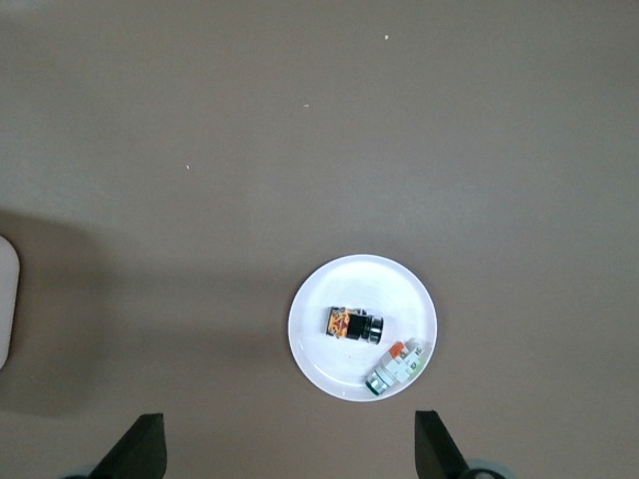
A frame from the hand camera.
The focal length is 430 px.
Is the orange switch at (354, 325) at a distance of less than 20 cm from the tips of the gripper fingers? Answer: No.
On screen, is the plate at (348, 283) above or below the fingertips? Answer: Above.
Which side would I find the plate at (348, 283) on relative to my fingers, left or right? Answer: Right.
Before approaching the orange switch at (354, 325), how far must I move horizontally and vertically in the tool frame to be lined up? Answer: Right 5.8 cm and down 5.2 cm.
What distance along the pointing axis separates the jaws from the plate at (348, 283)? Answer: 37.3 cm.
